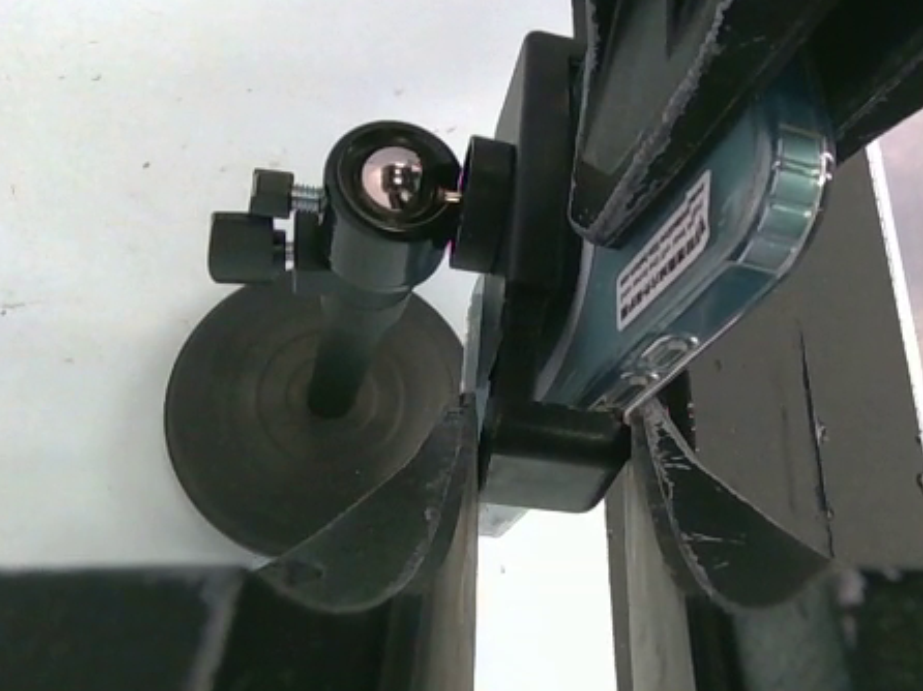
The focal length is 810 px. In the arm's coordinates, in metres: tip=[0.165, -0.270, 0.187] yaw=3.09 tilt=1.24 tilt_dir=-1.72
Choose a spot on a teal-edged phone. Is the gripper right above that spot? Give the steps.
Teal-edged phone: at (708, 257)
Going straight down, the gripper lands at: (568, 410)
Gap right in the picture ≈ 0.004 m
Gap up in the picture ≈ 0.007 m
Picture right, in the arm's axes = (cos(yaw), sin(yaw)) = (cos(3.09), sin(3.09)) = (-0.999, 0.052)
Picture up, in the arm's axes = (-sin(yaw), cos(yaw)) = (-0.052, -0.999)
Move = gap right * picture right + gap up * picture up = 0.004 * (-0.999, 0.052) + 0.007 * (-0.052, -0.999) = (-0.004, -0.007) m
New position = tip + move = (0.165, -0.270) + (-0.004, -0.007) = (0.161, -0.277) m
Distance to move = sqrt((-0.004)^2 + (-0.007)^2) = 0.008 m
Lined up (within 0.02 m)? 0.008 < 0.02, so yes
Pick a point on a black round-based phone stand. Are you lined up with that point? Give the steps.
Black round-based phone stand: at (243, 425)
Going straight down, the gripper lands at: (568, 410)
Gap right in the picture ≈ -0.078 m
Gap up in the picture ≈ 0.028 m
Picture right, in the arm's axes = (cos(yaw), sin(yaw)) = (cos(3.09), sin(3.09)) = (-0.999, 0.052)
Picture up, in the arm's axes = (-sin(yaw), cos(yaw)) = (-0.052, -0.999)
Move = gap right * picture right + gap up * picture up = -0.078 * (-0.999, 0.052) + 0.028 * (-0.052, -0.999) = (0.076, -0.032) m
New position = tip + move = (0.165, -0.270) + (0.076, -0.032) = (0.241, -0.302) m
Distance to move = sqrt(0.076^2 + (-0.032)^2) = 0.082 m
Lined up (within 0.02 m)? 0.082 >= 0.02, so no
